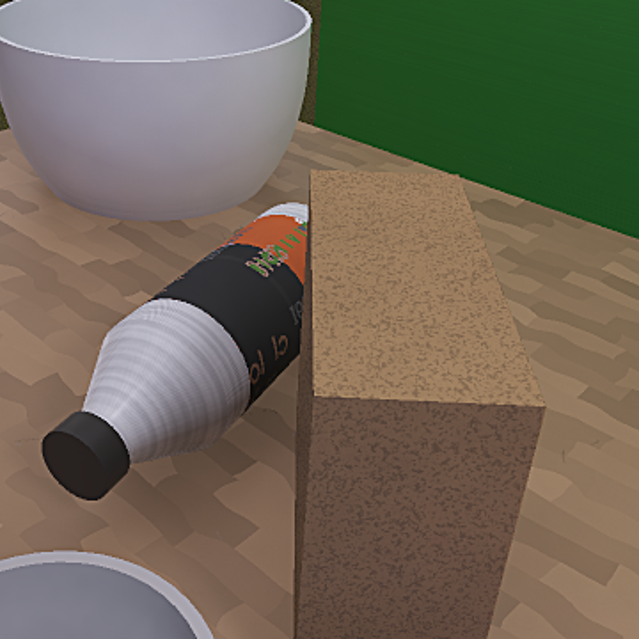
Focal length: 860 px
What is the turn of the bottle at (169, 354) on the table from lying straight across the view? 64 deg
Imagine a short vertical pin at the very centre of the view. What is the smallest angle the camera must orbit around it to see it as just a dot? 58 deg
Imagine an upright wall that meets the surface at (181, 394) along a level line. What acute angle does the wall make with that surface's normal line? 60 deg
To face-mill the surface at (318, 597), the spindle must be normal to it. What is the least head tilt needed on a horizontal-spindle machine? 0 deg
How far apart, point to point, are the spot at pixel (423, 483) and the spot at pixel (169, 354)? 5 inches
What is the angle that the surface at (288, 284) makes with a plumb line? 45 deg
